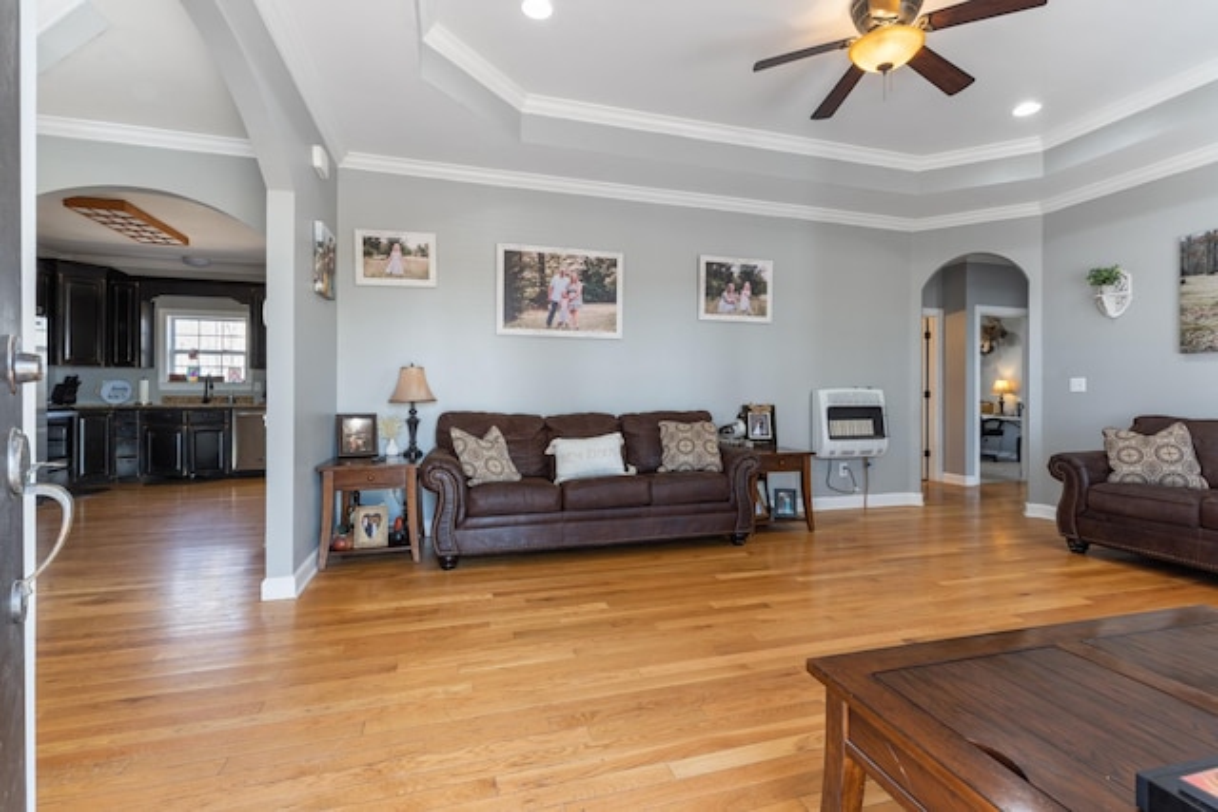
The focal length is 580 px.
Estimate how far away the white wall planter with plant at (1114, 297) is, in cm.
454.3
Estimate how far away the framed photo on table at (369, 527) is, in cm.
367.8
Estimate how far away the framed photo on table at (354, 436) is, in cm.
386.5
